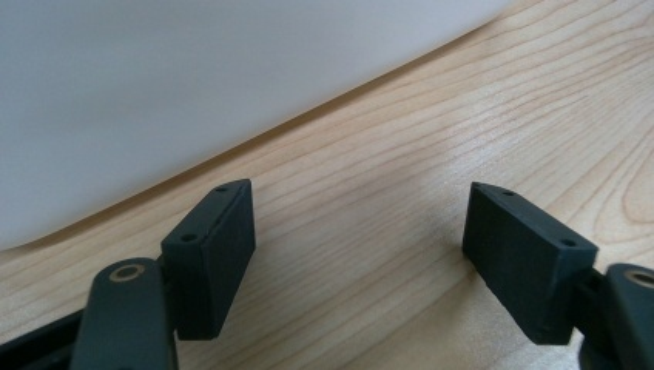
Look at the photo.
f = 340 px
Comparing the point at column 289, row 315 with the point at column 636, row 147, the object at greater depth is the point at column 636, row 147.
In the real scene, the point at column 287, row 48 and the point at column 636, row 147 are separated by 13.4 centimetres, point to point.
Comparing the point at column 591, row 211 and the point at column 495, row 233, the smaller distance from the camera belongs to the point at column 495, row 233.
